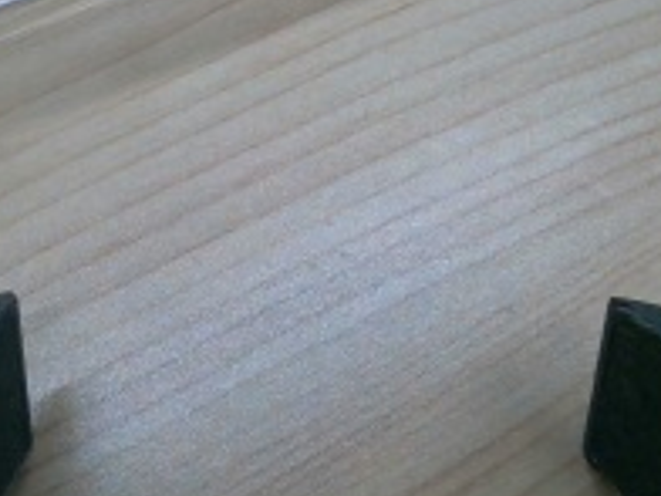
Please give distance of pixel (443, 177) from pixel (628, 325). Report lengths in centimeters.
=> About 7.9 centimeters apart.
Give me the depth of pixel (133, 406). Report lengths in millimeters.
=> Somewhere near 136 millimeters.
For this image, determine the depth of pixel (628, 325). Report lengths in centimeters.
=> 10.3 centimeters from the camera.
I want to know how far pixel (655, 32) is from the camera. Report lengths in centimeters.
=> Pixel (655, 32) sits about 21.1 centimeters away.
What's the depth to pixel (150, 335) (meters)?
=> About 0.145 meters.
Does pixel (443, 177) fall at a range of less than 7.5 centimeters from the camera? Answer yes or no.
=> No.
